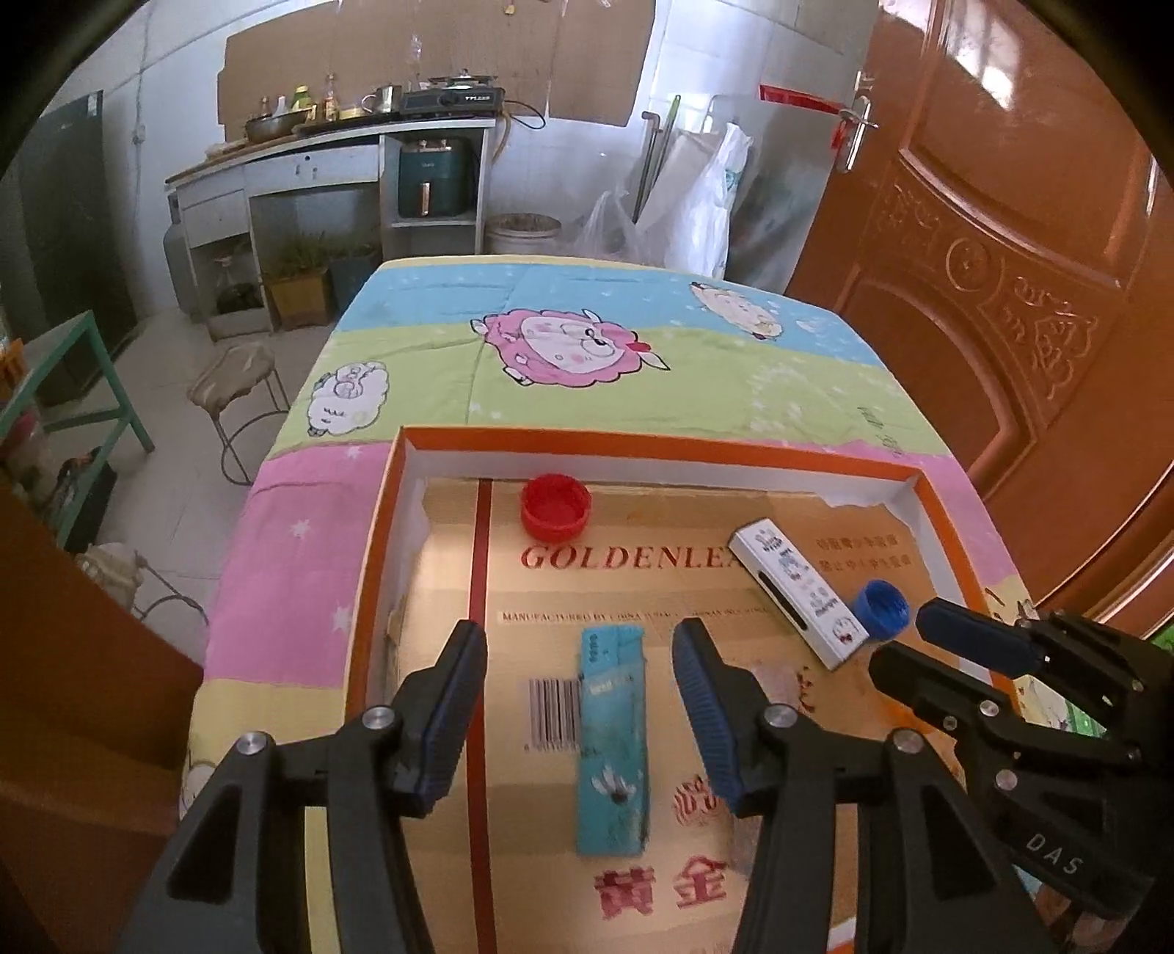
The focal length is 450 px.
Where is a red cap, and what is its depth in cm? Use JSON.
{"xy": [555, 502], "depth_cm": 20.1}
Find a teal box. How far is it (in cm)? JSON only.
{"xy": [614, 740], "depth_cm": 13.3}
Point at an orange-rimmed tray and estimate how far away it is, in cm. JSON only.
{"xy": [937, 518], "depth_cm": 21.4}
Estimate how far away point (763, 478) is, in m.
0.224
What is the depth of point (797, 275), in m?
0.842
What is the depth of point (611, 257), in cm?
104.5
